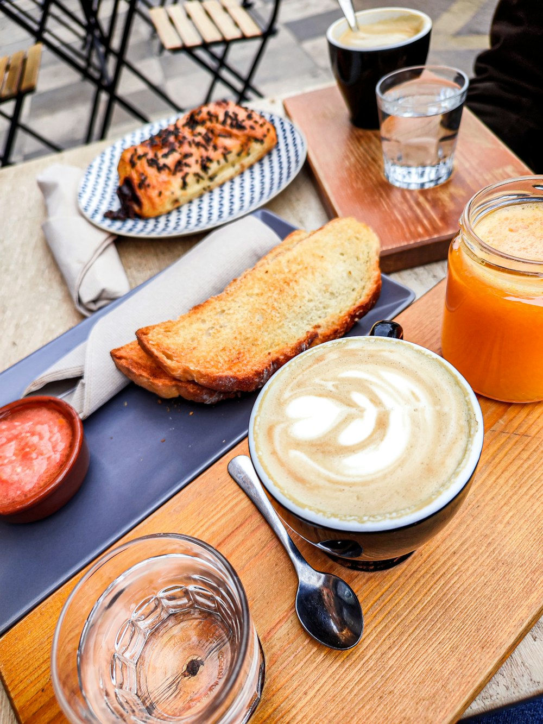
How far off is the slice of toast seen at (273, 311) from whoever took this picture (mm)? Tell me briefly.

The camera is 482 mm from the slice of toast seen at (273, 311).

Along the viewing direction, how far away is the folded linen napkin seen at (156, 309) (mm)? Tell me briefly.

I'd say 501 mm.

I need to know which of the surface at (63, 539) and the white plate with blue pattern seen at (201, 206) is farther from the camera. Tell me briefly.

The white plate with blue pattern seen at (201, 206) is further away.

Which is closer to where the photo was taken from, the surface at (16, 217) or the cappuccino cup seen at (366, 445)? Tell me briefly.

That would be the cappuccino cup seen at (366, 445).

State how much farther from the camera the surface at (370, 175) is than the black coffee cup seen at (377, 533). Use mm. Tell me briefly.

Estimated 291 mm.

